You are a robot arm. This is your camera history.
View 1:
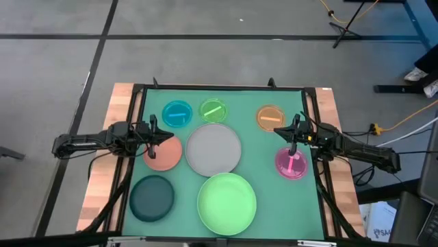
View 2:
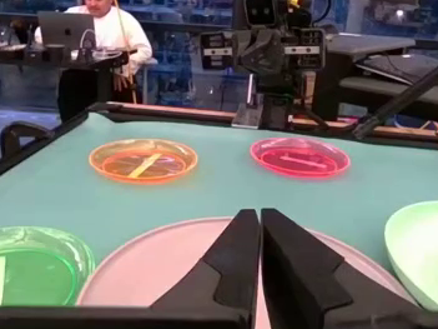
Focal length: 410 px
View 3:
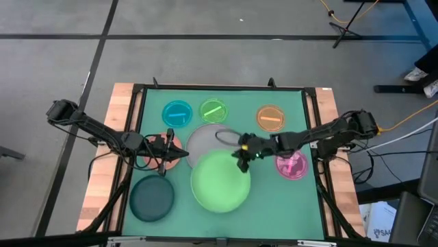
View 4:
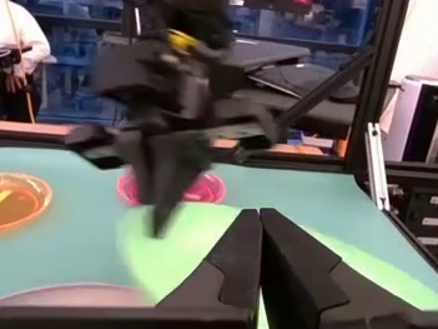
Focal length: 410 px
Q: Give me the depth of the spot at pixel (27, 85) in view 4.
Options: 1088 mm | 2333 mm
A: 2333 mm
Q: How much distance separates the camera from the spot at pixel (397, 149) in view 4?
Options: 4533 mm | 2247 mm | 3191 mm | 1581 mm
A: 1581 mm
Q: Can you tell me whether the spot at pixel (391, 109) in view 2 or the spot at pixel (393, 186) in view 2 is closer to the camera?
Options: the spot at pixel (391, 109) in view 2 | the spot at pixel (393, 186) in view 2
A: the spot at pixel (393, 186) in view 2
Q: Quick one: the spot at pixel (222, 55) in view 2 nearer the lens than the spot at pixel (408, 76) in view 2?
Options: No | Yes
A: Yes
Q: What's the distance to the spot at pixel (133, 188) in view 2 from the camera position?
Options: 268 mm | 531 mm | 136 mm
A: 531 mm
